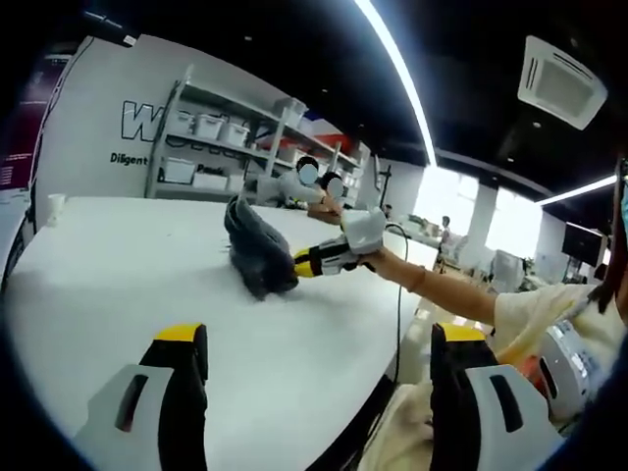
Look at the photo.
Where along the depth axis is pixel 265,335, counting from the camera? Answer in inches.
Pixel 265,335 sits about 10.5 inches away.
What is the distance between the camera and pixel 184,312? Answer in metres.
0.247 metres or so.
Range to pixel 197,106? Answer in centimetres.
It's roughly 194.8 centimetres from the lens.
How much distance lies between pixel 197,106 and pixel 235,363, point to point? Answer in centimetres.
Approximately 288.0 centimetres.
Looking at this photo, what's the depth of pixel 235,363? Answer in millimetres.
Estimated at 198 millimetres.
